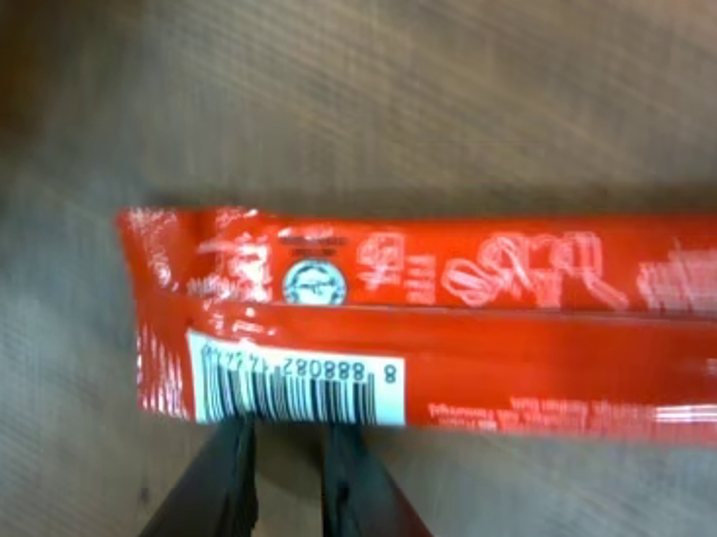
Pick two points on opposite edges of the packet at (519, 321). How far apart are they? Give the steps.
Real size ≈ 2.6 cm
Opposite edges: (519, 431), (520, 220)
Size in pixels = sqrt((520 - 519)^2 + (431 - 220)^2) = 211 px
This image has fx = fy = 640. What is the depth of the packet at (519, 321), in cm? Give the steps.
Depth = focal length * real size / size in pixels = 640 * 2.6 / 211 = 7.9 cm
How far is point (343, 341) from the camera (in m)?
0.081
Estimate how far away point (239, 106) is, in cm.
9.1
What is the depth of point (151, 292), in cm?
8.8
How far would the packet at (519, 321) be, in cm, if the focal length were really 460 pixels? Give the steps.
Depth = focal length * real size / size in pixels = 460 * 2.6 / 211 = 5.7 cm
